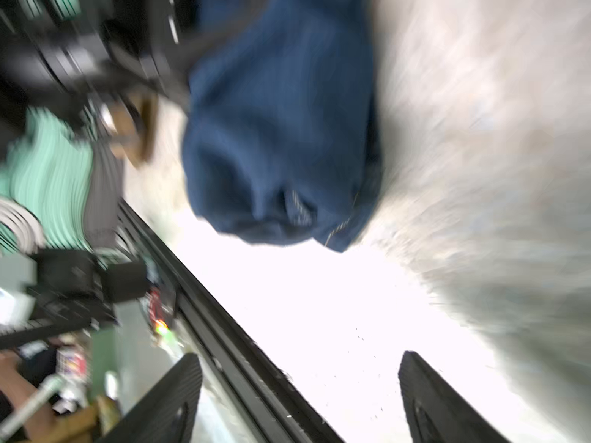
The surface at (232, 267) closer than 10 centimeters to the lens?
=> Nope.
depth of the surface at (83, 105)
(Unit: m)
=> 0.220 meters.
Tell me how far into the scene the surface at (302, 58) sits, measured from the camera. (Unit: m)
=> 0.114 meters.
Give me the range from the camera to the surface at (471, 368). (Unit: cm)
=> 11.1 centimeters.
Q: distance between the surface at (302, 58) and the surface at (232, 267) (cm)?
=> 17.9 centimeters.
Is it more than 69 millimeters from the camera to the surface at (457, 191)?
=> Yep.
